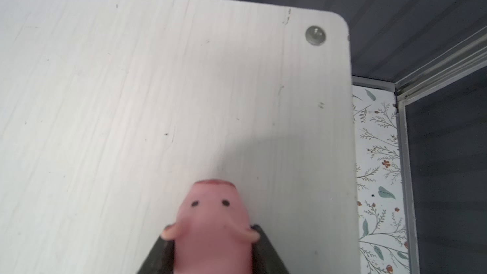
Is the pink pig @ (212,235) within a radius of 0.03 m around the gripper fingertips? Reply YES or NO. YES
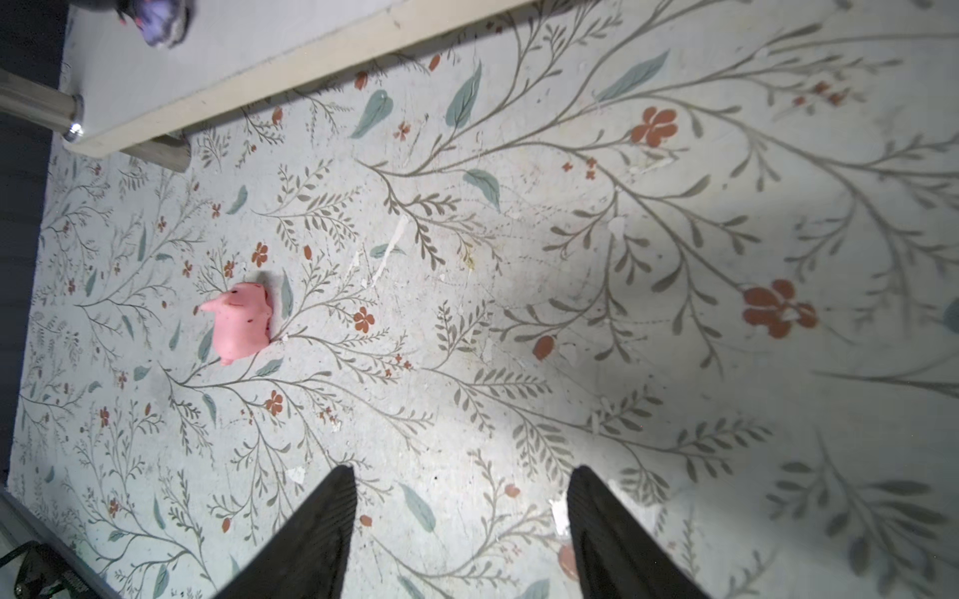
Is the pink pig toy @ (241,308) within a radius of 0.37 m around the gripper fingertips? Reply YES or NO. YES
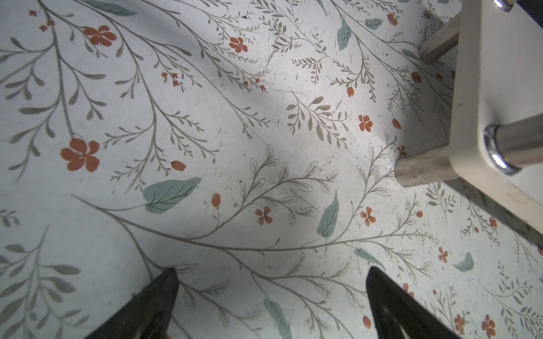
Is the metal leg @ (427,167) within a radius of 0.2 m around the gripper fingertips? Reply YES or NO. YES
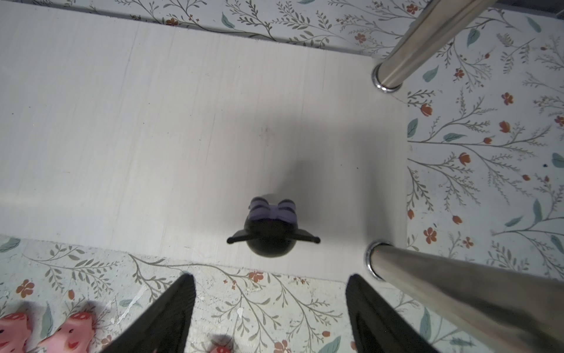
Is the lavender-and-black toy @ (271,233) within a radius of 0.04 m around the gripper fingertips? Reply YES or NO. YES
